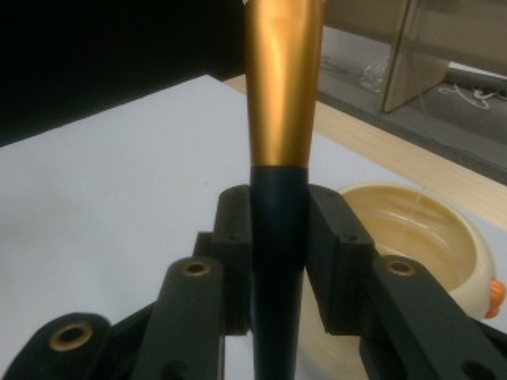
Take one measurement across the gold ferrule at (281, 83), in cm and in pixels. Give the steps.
Actual size ≈ 1.6 cm
Endpoints: (247, 83), (316, 83)
Size in the image = 316 - 247 = 69 px
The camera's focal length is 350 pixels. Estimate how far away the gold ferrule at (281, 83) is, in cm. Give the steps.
Depth = focal length * actual size / size in the image = 350 * 1.6 / 69 = 8.1 cm
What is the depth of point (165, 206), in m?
0.352
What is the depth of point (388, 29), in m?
1.634
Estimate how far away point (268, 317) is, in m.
0.092
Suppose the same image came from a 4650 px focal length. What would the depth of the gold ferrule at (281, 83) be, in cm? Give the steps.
Depth = focal length * actual size / size in the image = 4650 * 1.6 / 69 = 107.8 cm
